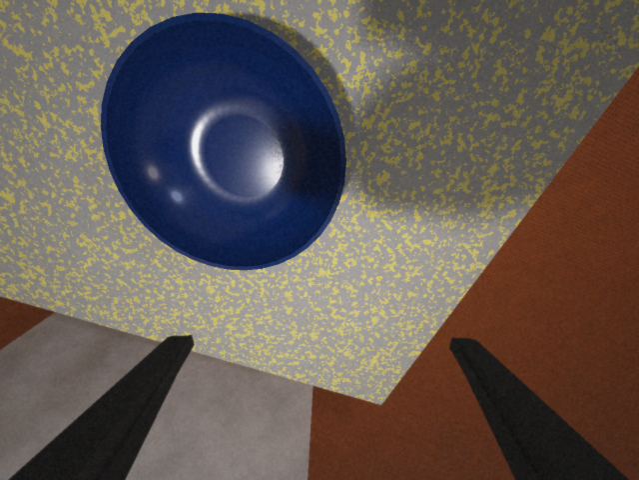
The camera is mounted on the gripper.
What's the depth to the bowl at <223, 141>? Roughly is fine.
181 millimeters
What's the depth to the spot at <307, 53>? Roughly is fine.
162 millimeters
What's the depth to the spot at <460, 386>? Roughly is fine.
1298 millimeters
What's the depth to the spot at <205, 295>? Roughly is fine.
241 millimeters
